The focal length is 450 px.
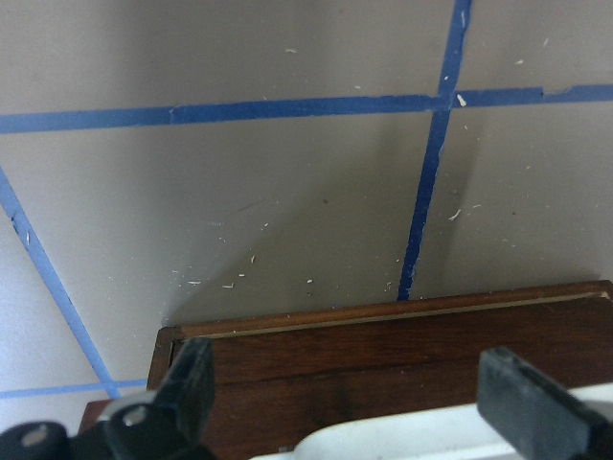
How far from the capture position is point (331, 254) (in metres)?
0.30

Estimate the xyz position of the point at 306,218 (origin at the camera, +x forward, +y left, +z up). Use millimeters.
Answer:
(277, 4, 7)

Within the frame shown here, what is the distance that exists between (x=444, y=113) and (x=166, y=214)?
0.550ft

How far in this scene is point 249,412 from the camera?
274 mm

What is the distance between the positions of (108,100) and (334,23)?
114mm

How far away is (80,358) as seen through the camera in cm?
34.0

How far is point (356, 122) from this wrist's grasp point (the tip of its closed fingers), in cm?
12.5

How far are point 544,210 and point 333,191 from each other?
14.5 cm

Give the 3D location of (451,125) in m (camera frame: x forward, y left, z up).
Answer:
(0.247, -0.076, 0.058)

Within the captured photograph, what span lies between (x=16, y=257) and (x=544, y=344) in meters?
0.35

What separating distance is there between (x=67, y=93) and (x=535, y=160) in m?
0.26

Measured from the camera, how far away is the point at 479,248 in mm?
313

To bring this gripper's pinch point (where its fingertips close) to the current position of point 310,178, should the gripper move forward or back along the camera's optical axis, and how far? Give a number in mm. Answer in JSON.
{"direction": "forward", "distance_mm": 100}

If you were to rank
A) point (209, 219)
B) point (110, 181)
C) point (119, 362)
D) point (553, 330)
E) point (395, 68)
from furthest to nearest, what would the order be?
point (119, 362) > point (553, 330) > point (209, 219) > point (110, 181) > point (395, 68)

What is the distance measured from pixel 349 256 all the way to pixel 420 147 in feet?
0.29

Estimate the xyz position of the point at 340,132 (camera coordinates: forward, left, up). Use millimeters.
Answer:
(242, -14, 52)

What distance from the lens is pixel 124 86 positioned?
0.700ft

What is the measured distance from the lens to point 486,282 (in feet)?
1.11

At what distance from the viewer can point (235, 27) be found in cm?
20.2

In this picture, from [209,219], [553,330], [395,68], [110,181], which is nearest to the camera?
[395,68]

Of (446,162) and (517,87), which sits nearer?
(517,87)

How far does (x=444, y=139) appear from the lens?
0.25 metres

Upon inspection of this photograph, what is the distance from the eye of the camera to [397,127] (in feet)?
0.80

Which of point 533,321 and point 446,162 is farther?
point 533,321

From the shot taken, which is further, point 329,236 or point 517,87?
point 329,236

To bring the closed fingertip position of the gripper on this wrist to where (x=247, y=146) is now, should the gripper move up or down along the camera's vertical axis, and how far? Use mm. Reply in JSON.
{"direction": "up", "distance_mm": 83}

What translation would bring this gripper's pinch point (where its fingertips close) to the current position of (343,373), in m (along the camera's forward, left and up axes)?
(0.134, -0.008, -0.056)
